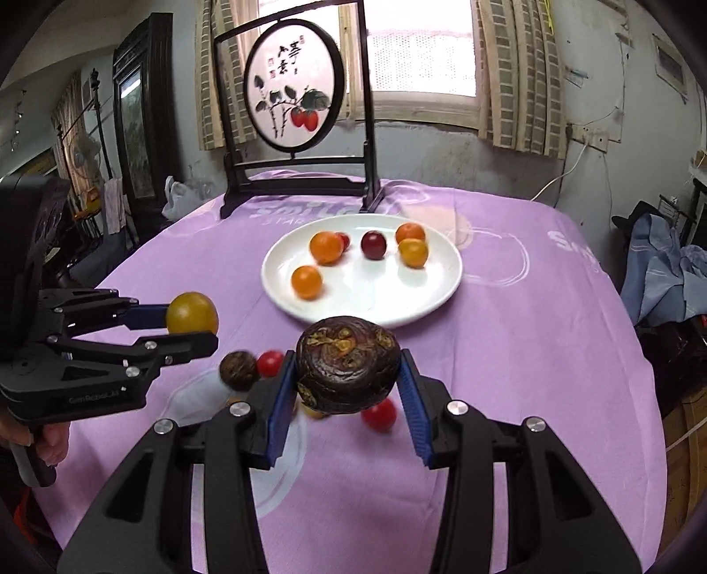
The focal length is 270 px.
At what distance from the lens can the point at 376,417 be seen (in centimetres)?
18.9

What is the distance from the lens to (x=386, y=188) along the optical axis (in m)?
0.60

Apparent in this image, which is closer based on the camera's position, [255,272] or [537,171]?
[255,272]

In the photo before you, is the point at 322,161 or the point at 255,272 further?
the point at 322,161

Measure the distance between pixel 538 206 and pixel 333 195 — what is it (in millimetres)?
462

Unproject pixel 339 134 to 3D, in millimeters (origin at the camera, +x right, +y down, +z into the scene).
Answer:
(-48, -664, 1031)

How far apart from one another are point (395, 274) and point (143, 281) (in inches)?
16.94

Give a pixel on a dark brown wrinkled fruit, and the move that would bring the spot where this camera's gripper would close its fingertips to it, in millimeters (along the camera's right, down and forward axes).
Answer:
[348, 364], offset (-2, -7, -27)

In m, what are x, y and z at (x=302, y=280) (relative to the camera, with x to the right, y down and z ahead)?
(-0.055, -0.010, 0.309)

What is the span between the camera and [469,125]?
829mm

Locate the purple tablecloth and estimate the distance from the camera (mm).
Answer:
[530, 353], 228 mm

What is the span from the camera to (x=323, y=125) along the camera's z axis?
1.385 feet

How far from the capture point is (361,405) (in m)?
0.10

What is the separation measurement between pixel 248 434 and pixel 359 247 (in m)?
0.36

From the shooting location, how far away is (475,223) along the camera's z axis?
0.43 m

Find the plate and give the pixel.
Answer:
[420, 300]

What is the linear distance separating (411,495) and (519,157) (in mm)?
1133

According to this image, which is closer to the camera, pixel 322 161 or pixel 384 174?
pixel 322 161

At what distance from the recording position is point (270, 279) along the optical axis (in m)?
0.33

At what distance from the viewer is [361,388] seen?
9.9 cm
